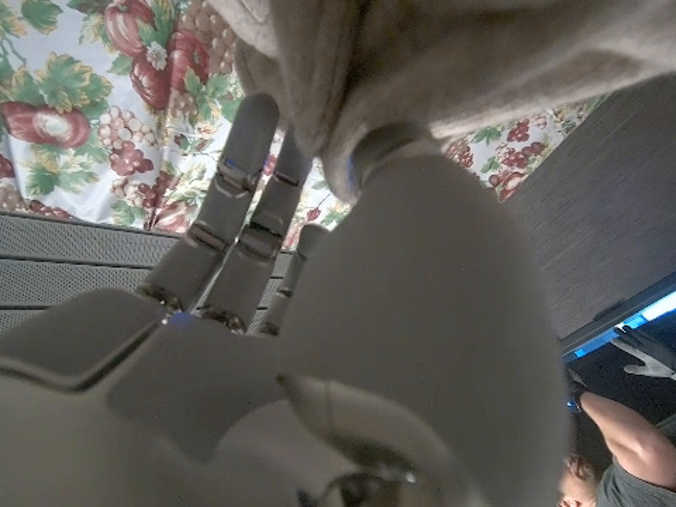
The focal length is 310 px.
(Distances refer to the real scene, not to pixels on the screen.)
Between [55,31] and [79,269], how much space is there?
1076 mm

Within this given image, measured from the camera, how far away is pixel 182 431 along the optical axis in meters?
0.049

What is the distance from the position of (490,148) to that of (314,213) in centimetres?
47.3

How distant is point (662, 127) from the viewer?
158.9 cm

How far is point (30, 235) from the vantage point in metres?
1.147

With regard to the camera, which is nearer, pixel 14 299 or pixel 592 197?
pixel 14 299

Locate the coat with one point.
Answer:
(433, 71)

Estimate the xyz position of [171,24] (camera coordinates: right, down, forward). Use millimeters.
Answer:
(-225, -283, 418)

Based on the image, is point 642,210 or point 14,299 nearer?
point 14,299

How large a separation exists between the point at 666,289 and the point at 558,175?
0.709m

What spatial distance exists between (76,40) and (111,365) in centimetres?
51.5

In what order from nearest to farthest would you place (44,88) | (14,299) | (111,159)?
1. (44,88)
2. (111,159)
3. (14,299)

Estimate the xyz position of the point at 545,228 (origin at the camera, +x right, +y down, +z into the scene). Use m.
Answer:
(1.199, -0.129, 1.891)

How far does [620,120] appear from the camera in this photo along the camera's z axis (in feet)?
5.467

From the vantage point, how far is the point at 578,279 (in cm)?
182.8

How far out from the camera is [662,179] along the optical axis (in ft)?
5.278

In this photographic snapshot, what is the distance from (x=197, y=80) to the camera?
45.3 cm

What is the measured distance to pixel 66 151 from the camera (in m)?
0.448
